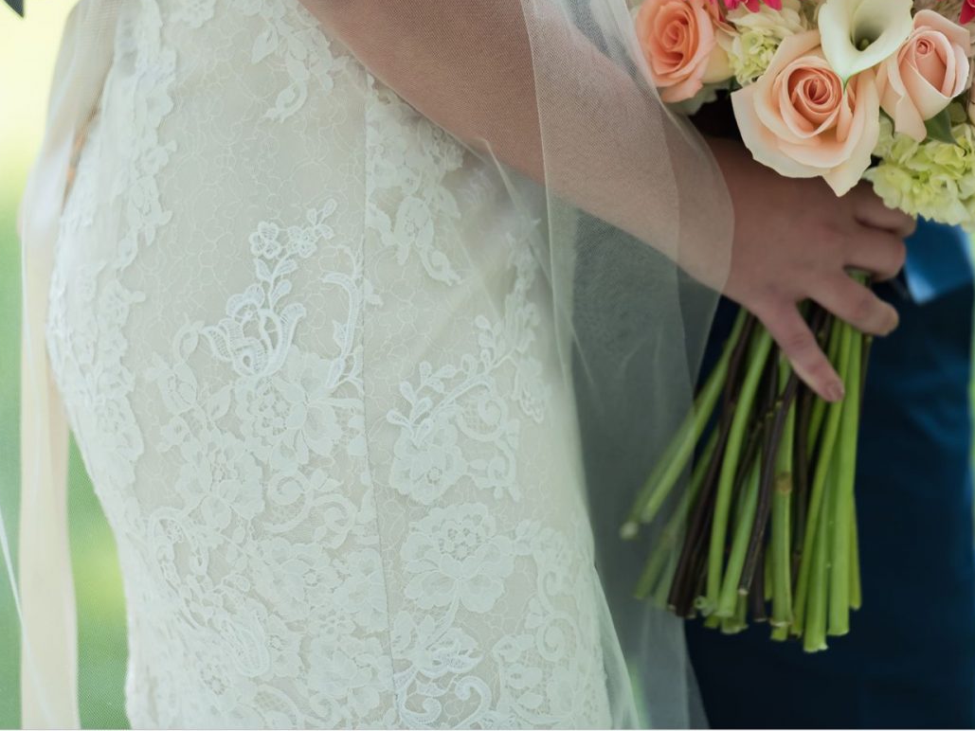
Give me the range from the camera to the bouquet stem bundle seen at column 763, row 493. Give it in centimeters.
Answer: 102.1
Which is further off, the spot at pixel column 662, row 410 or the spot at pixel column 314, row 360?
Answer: spot at pixel column 662, row 410
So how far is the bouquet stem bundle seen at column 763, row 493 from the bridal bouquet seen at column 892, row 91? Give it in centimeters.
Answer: 23.4
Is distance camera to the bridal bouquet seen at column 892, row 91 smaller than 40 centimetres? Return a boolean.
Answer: false
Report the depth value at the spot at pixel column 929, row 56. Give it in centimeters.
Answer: 90.0
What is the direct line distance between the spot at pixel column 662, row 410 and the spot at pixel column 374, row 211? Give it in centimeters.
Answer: 20.9
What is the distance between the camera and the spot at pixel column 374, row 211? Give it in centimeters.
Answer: 89.1
